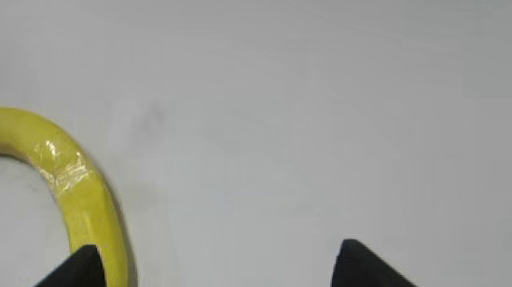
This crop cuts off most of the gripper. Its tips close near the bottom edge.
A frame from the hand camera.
**Question:** Where is the banana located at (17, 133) left-right relative to the gripper fingers, and how far?
A: left 12.6 centimeters
B: right 12.6 centimeters
**Answer:** A

**Question:** How far does the hand have to reach forward to get level with the banana?
A: 18.4 centimeters
B: 11.4 centimeters
**Answer:** A

